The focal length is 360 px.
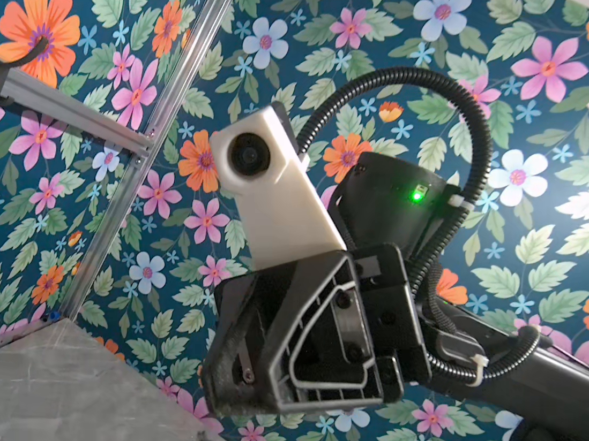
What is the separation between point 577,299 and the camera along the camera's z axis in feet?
2.51

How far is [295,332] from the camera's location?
0.441 feet

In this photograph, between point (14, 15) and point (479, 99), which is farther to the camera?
point (479, 99)

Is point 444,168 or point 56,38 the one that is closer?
point 56,38

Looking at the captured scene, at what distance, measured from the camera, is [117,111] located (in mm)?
589

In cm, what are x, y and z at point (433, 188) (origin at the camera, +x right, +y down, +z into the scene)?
(8.0, -1.7, 25.5)

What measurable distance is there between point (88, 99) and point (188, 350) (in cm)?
51.6

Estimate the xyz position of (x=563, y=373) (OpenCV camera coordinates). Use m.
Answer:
(0.189, 0.108, 0.315)

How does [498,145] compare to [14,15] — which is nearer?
[14,15]

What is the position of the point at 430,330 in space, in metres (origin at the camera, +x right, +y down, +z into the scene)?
(0.084, 0.069, 0.259)

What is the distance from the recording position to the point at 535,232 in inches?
29.98

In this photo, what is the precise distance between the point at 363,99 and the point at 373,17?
0.14 meters

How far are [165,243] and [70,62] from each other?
398 millimetres

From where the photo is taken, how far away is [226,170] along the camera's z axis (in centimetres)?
18.3

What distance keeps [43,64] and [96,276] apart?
18.95 inches

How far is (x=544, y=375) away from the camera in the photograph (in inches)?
12.18

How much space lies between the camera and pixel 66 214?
0.58 meters

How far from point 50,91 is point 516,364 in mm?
502

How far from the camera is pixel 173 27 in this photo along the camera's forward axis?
641 mm

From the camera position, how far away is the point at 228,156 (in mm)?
183

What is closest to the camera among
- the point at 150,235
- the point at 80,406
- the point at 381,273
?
the point at 381,273

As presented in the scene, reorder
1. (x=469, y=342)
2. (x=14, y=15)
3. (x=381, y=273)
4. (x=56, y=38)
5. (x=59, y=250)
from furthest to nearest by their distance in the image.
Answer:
(x=59, y=250) → (x=56, y=38) → (x=14, y=15) → (x=469, y=342) → (x=381, y=273)

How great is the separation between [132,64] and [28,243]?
1.075 feet
